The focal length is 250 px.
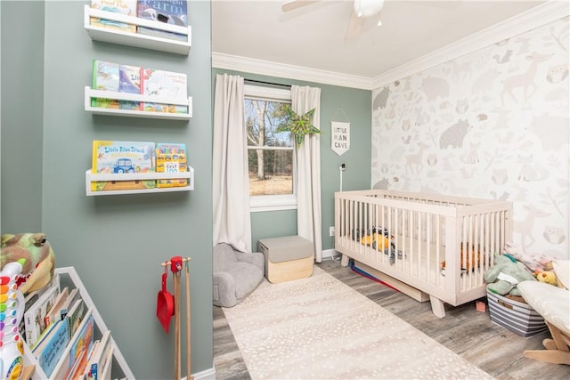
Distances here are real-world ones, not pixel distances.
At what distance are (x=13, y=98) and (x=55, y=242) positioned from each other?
1.89 feet

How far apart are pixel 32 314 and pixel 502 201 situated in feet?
9.86

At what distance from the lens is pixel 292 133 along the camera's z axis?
3164 mm

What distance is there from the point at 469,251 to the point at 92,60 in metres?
2.61

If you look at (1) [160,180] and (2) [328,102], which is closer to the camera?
(1) [160,180]

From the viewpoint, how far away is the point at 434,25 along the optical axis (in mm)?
2195

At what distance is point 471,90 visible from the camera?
2438 millimetres

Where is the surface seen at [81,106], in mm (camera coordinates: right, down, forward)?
(-880, -362, 1092)

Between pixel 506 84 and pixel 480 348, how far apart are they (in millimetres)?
2131

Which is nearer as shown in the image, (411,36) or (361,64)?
(411,36)

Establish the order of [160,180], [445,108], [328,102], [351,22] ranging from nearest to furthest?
[160,180] < [351,22] < [445,108] < [328,102]

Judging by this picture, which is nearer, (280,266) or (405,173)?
(280,266)

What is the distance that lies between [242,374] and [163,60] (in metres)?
1.72

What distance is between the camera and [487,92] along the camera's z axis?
2322 millimetres

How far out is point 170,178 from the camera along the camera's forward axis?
3.79 feet

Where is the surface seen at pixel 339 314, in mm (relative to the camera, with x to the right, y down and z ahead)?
(435, 990, 2004)

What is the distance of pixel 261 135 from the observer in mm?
3113

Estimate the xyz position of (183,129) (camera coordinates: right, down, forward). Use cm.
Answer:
(-50, -30, 125)

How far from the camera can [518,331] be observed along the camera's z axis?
1.73 meters

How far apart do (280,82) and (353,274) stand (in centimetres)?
240

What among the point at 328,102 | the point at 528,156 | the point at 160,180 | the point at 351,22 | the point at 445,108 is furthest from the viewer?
the point at 328,102

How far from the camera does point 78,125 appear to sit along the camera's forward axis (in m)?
1.09

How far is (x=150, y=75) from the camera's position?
44.4 inches
